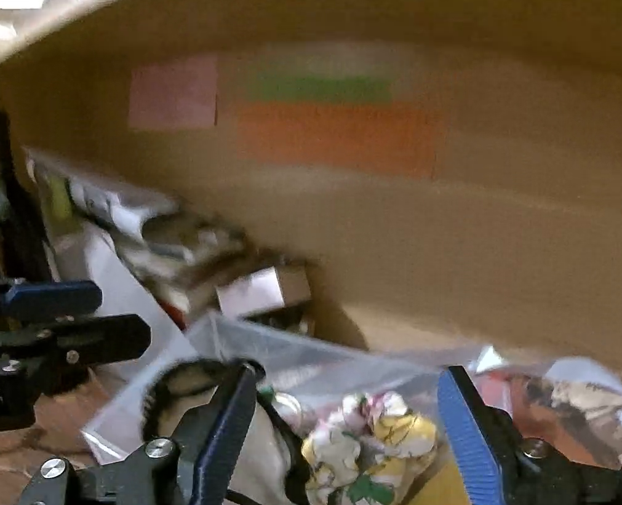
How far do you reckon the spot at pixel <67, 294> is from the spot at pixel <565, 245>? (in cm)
38.0 cm

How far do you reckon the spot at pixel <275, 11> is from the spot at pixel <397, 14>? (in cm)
8.4 cm

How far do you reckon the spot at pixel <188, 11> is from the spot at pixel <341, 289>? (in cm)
30.2 cm

